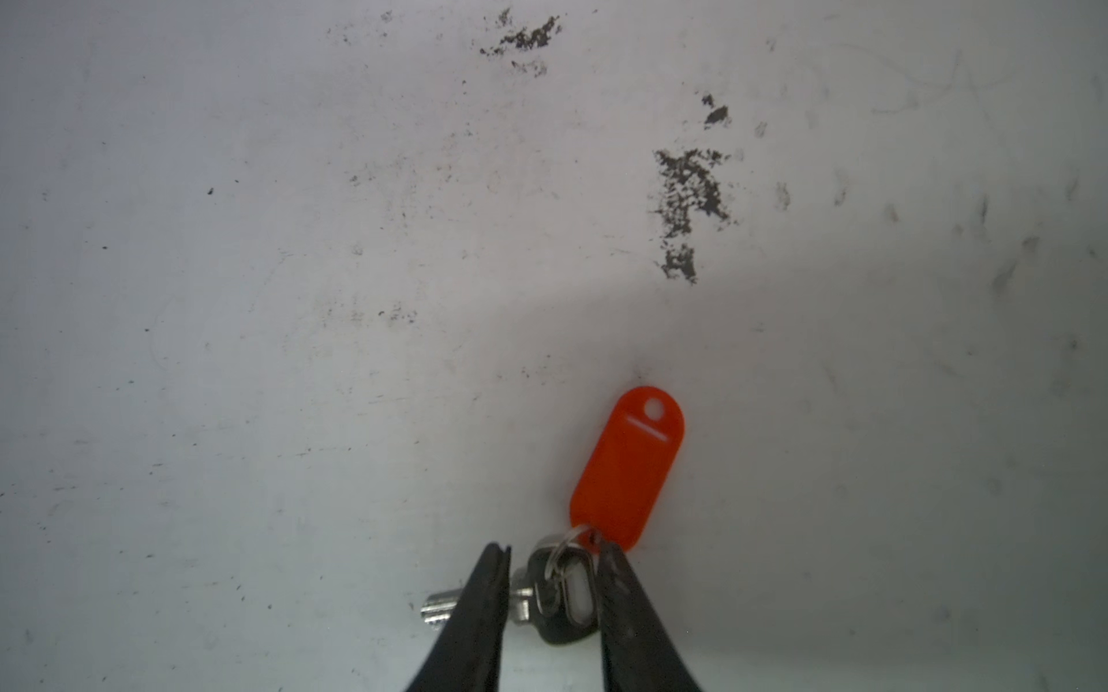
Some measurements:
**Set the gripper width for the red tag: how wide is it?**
The red tag is approximately 2.2 cm in width.

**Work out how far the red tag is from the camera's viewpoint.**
The distance from the camera to the red tag is 11.6 cm.

